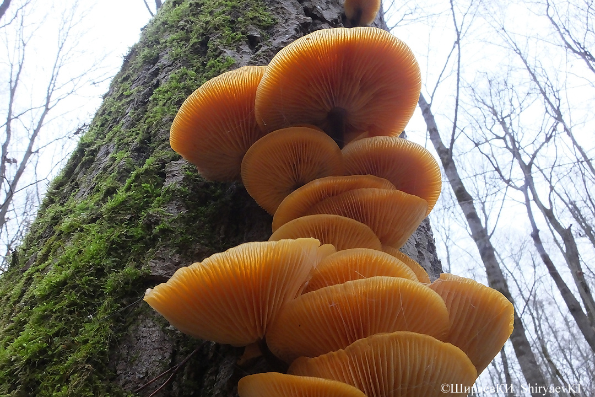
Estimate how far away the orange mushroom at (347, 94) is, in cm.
25.5
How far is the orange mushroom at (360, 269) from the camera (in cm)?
19.2
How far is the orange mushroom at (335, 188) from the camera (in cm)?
23.2
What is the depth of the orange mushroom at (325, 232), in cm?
21.7
